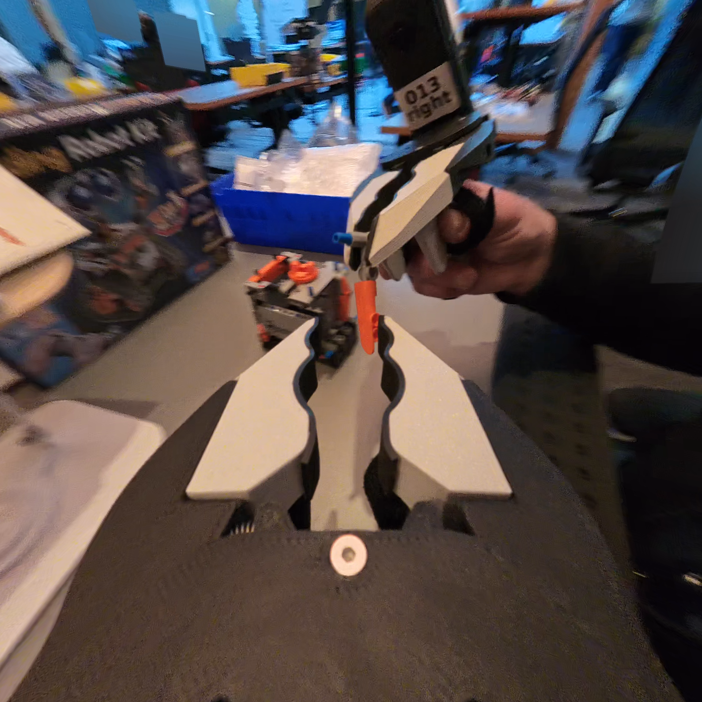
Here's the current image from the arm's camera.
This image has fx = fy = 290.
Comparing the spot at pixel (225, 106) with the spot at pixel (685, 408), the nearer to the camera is the spot at pixel (685, 408).
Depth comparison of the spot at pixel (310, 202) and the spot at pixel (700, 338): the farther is the spot at pixel (310, 202).
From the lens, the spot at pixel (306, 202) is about eighteen inches away.
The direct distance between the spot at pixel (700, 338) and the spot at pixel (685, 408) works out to seven inches.
